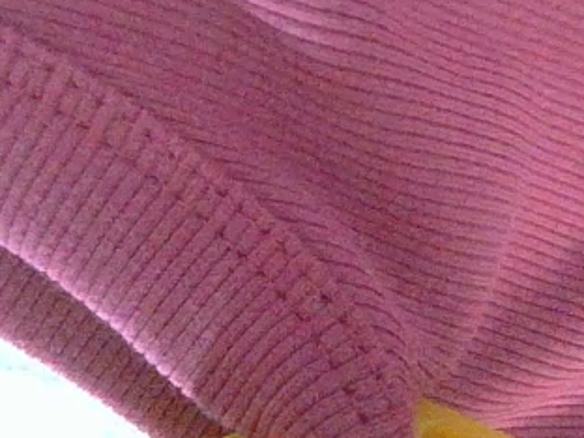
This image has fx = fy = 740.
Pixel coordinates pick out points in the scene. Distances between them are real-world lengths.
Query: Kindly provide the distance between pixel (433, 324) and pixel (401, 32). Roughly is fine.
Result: 37 millimeters
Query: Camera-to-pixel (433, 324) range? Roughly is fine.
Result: 93 millimeters
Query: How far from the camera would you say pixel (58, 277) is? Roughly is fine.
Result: 78 millimeters
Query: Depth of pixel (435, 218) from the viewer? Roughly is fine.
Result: 87 millimeters
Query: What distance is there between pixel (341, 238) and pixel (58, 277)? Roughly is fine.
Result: 30 millimeters
